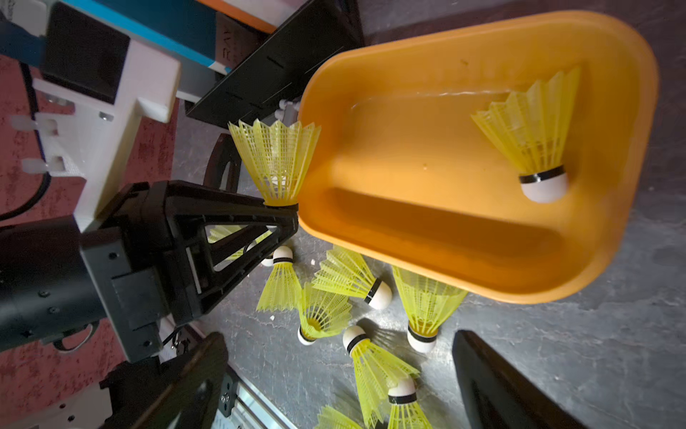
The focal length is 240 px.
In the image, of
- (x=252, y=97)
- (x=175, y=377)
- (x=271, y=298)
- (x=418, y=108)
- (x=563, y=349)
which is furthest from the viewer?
(x=252, y=97)

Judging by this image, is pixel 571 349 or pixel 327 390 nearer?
pixel 571 349

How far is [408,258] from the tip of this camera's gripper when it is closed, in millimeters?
116

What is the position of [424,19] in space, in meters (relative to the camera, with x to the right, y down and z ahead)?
(0.089, -0.182, 0.247)

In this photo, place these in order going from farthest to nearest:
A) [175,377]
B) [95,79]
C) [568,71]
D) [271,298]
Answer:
[271,298], [568,71], [95,79], [175,377]

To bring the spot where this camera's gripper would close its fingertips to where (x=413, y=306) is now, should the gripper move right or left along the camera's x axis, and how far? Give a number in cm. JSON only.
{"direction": "right", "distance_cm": 6.3}

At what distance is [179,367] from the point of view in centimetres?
7.5

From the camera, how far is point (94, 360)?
1.886 feet

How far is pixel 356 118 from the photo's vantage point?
11.23 inches

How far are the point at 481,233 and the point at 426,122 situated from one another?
111mm

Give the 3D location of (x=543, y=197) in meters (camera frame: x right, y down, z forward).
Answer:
(0.147, -0.008, 0.172)

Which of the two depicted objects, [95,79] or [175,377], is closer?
[175,377]

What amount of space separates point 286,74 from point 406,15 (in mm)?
149

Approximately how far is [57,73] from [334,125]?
22.1 cm

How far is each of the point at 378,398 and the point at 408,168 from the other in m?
0.203

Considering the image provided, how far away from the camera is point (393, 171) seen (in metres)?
0.258

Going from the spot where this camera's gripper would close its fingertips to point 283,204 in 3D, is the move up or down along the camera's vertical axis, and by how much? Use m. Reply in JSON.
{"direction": "up", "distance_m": 0.055}

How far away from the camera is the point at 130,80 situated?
113 mm

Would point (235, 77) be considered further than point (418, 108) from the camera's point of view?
Yes

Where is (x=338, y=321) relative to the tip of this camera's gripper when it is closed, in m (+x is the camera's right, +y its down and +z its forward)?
(-0.001, 0.068, 0.179)

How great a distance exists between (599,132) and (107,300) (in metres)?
0.275

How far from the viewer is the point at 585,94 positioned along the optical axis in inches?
6.42

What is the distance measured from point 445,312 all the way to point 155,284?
194 millimetres

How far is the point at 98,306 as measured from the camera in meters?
0.120

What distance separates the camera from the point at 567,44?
146 mm

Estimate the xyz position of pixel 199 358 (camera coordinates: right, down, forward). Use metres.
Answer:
(-0.046, 0.046, 0.080)

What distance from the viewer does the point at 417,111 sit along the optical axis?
0.801 feet
